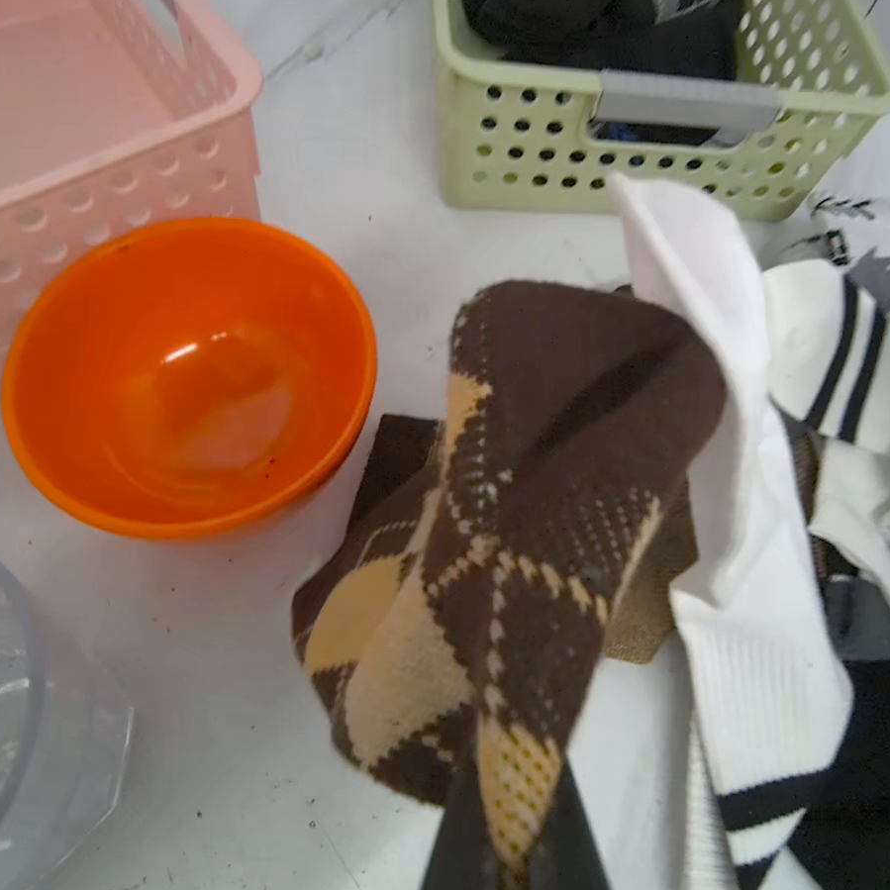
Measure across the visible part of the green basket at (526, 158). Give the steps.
True size: about 22.1 cm
Edges: (435, 4), (858, 4)
Size in the image = 858 - 435 = 423 px
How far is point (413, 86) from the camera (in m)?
0.36
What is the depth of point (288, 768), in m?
0.21
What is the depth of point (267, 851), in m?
0.20
